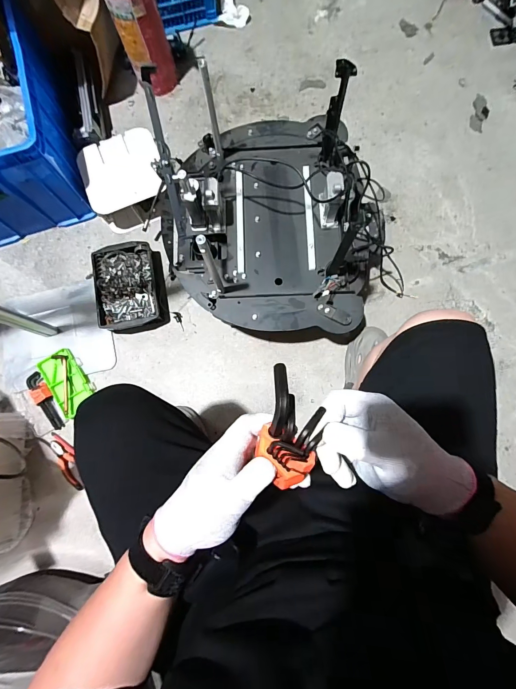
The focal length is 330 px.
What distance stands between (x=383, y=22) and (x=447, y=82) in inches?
12.75

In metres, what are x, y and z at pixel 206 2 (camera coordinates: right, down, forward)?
(-0.179, -1.185, 1.129)

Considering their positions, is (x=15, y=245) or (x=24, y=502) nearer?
(x=24, y=502)

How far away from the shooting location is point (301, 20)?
1155 mm

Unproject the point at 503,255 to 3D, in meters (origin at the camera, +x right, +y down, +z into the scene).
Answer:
(0.729, -0.263, 0.967)

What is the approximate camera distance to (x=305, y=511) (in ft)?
1.37

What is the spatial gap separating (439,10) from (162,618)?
5.796 ft

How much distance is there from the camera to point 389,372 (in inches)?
18.67

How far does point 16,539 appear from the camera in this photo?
87.1 centimetres

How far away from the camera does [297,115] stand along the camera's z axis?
1.10 meters

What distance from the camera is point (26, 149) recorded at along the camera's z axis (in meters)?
0.80

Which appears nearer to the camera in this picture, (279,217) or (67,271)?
(279,217)

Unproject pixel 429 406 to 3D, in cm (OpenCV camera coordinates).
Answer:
(22.6, 8.2, 42.9)

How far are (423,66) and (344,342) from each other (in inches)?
39.30

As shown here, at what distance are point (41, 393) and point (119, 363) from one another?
219 mm

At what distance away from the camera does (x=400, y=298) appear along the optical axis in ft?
3.19

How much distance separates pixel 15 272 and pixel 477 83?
1.63m

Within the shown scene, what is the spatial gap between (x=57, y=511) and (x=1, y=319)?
1.817ft

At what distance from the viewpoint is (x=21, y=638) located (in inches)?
25.74

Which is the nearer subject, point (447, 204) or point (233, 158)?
point (233, 158)

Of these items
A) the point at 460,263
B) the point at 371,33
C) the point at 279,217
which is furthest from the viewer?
the point at 371,33

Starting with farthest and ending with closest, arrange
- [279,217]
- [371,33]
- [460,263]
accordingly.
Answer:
1. [371,33]
2. [460,263]
3. [279,217]

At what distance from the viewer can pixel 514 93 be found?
1.04 metres
